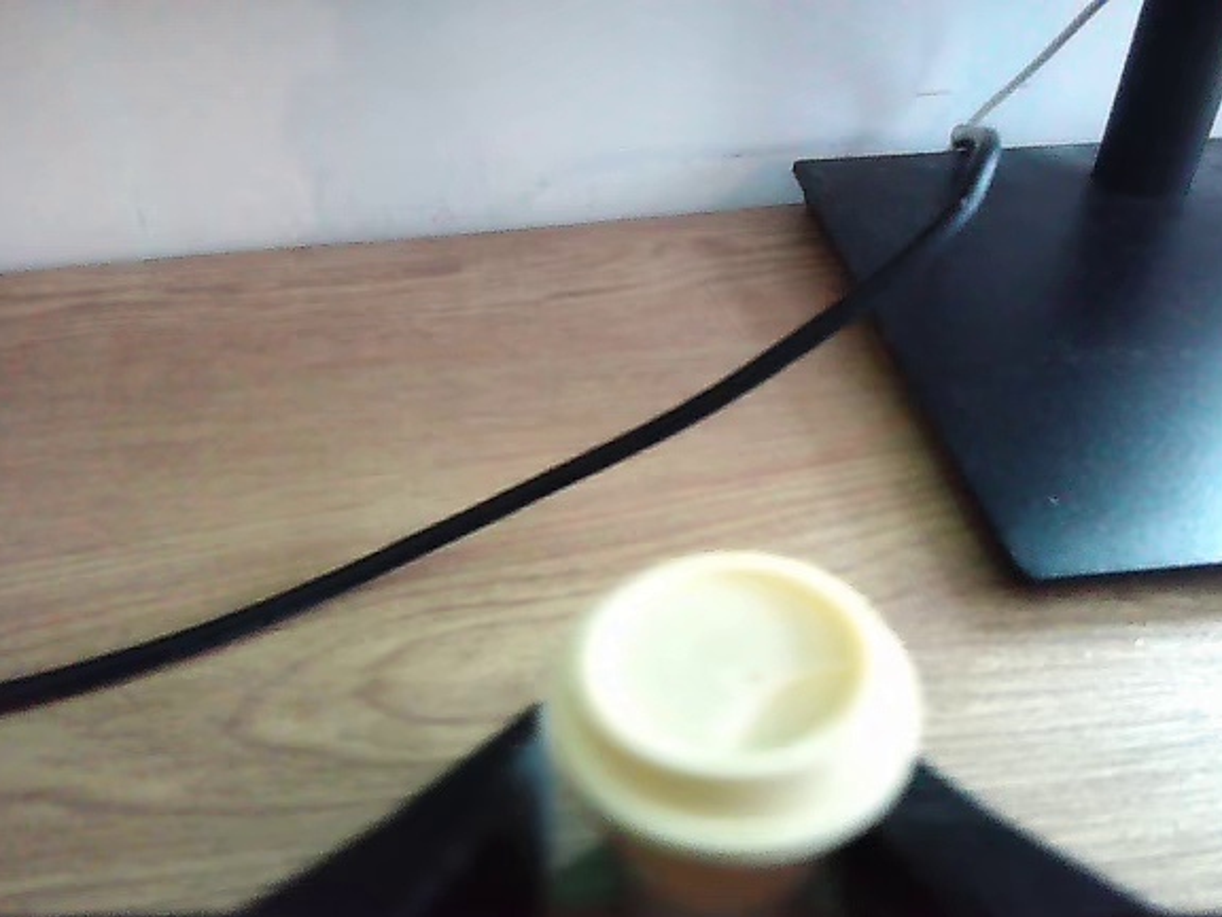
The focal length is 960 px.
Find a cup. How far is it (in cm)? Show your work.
Location: (732, 710)
Opposite edges: (577, 641), (850, 837)
Size in the image = √((850 − 577)² + (837 − 641)²) = 336 px
Physical size ≈ 3.1 cm
Depth = focal length × physical size ÷ size in the image = 960 × 3.1 ÷ 336 = 8.9 cm
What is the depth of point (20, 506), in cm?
18.2
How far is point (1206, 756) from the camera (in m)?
0.14
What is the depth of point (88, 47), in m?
0.23
